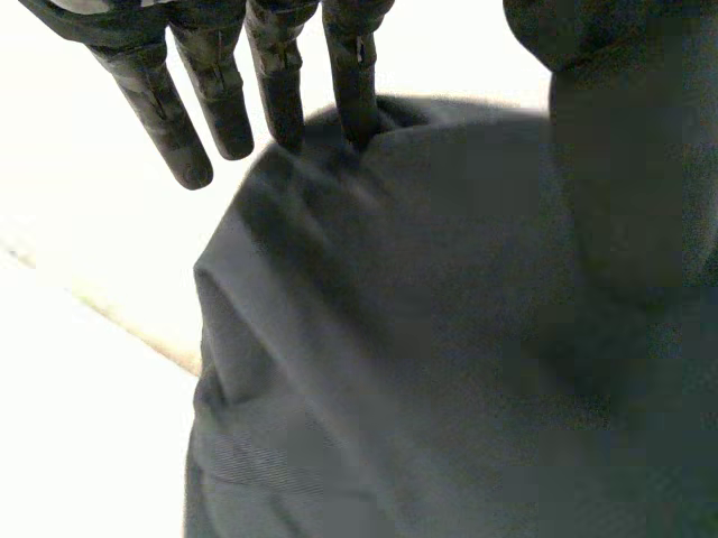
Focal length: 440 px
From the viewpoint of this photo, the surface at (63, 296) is 20 inches away.
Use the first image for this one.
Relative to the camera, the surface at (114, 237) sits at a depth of 20 inches.
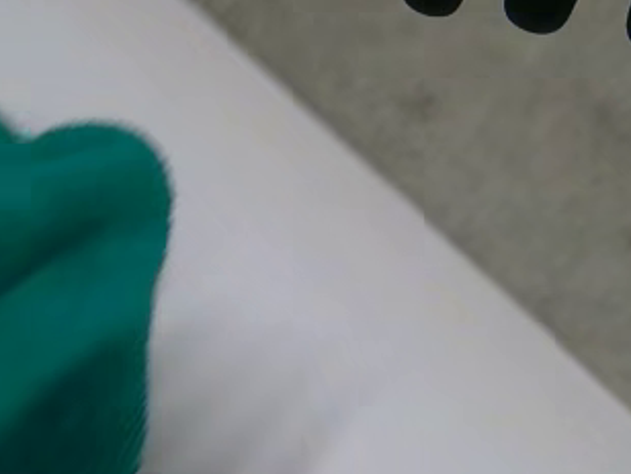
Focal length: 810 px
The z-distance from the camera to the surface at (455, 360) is 22 inches.
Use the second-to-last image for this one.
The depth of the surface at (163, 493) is 20 inches.
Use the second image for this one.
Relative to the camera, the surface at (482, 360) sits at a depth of 23 inches.
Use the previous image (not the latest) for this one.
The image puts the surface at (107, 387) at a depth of 20 inches.
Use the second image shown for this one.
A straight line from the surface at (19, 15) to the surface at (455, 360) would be 14 inches long.
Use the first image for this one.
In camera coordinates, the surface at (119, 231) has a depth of 20 inches.
